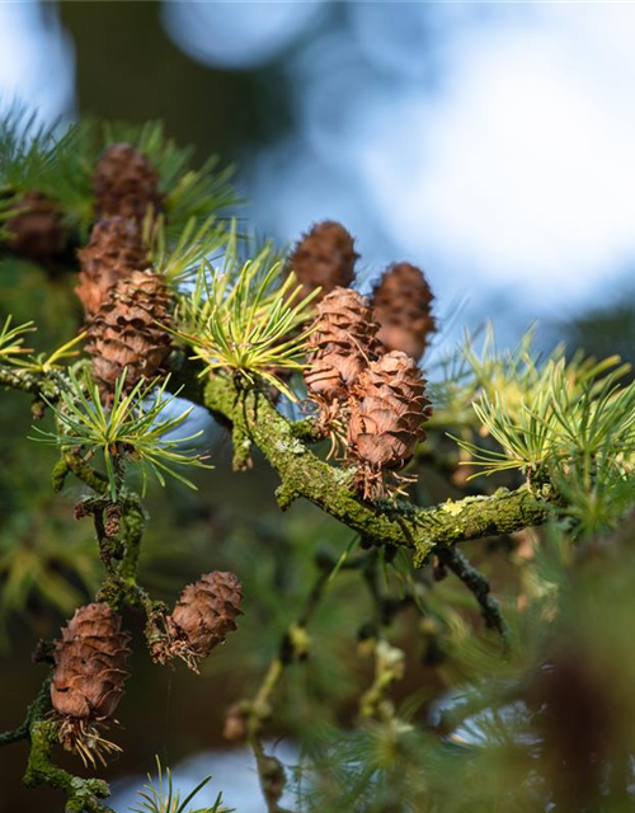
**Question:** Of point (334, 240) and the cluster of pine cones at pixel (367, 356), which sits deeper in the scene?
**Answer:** point (334, 240)

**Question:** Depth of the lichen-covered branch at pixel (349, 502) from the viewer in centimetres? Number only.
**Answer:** 33.2

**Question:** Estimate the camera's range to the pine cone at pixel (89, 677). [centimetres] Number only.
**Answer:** 31.8

